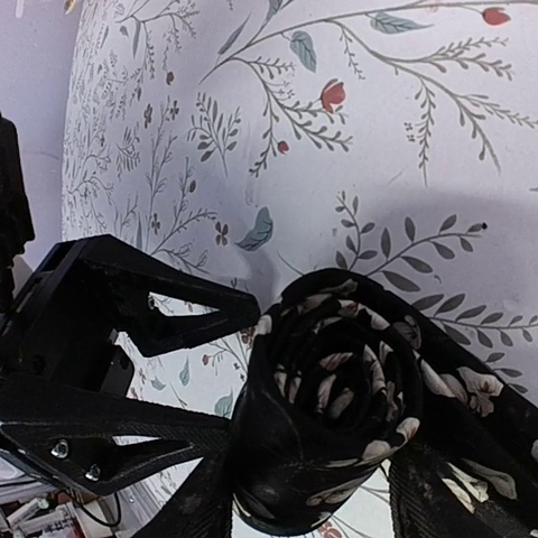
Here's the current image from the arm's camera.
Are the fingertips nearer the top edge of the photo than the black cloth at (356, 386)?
no
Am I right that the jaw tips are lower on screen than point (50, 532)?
no
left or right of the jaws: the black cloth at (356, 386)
right
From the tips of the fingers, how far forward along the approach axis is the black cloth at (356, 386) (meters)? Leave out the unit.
0.007
